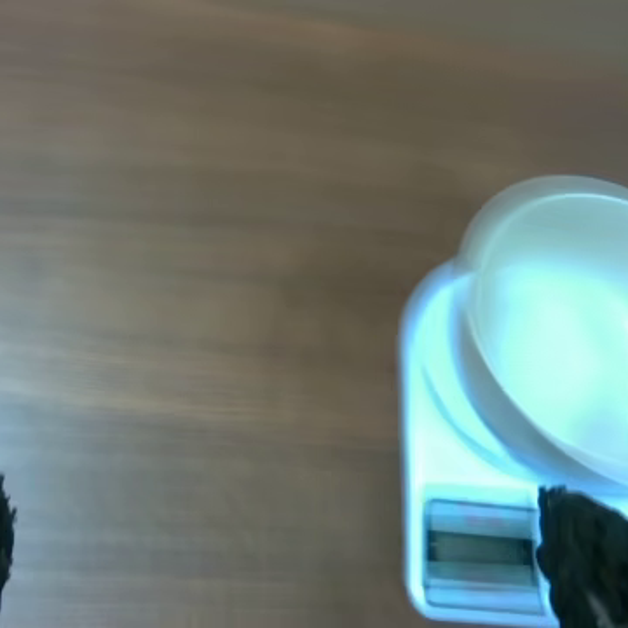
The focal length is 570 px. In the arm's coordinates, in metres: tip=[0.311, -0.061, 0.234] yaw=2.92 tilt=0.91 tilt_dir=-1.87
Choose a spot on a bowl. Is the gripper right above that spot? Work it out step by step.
Bowl: at (618, 332)
Where the gripper would land: (237, 564)
Error right in the image ≈ 0.231 m
Error up in the image ≈ 0.135 m
Image right, in the arm's axes = (cos(yaw), sin(yaw)) = (cos(2.92), sin(2.92)) = (-0.976, 0.220)
Image up, in the arm's axes = (-sin(yaw), cos(yaw)) = (-0.220, -0.976)
Move = error right * image right + error up * image up = 0.231 * (-0.976, 0.220) + 0.135 * (-0.220, -0.976) = (-0.255, -0.081) m
Target = tip + move = (0.311, -0.061) + (-0.255, -0.081) = (0.056, -0.142) m
Distance to move = sqrt((-0.255)^2 + (-0.081)^2) = 0.268 m
Lined up (within 0.02 m)? 0.268 >= 0.02, so no
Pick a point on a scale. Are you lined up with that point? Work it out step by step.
Scale: at (461, 522)
Where the gripper would land: (237, 564)
Error right in the image ≈ 0.124 m
Error up in the image ≈ 0.023 m
Image right, in the arm's axes = (cos(yaw), sin(yaw)) = (cos(2.92), sin(2.92)) = (-0.976, 0.220)
Image up, in the arm's axes = (-sin(yaw), cos(yaw)) = (-0.220, -0.976)
Move = error right * image right + error up * image up = 0.124 * (-0.976, 0.220) + 0.023 * (-0.220, -0.976) = (-0.126, 0.005) m
Target = tip + move = (0.311, -0.061) + (-0.126, 0.005) = (0.185, -0.056) m
Distance to move = sqrt((-0.126)^2 + 0.005^2) = 0.126 m
Lined up (within 0.02 m)? 0.126 >= 0.02, so no
